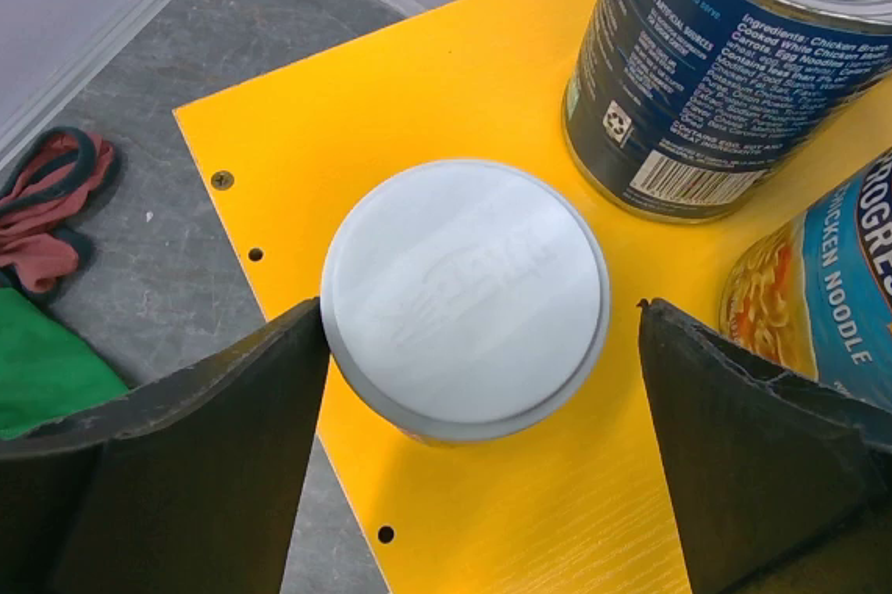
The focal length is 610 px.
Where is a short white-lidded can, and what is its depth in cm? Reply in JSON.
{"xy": [464, 289], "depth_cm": 13.2}
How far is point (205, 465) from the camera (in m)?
0.083
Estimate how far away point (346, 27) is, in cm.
66.9
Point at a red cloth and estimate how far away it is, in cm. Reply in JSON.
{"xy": [41, 258], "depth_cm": 52.1}
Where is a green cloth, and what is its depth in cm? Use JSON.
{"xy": [47, 375], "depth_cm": 48.7}
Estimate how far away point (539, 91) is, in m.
0.243
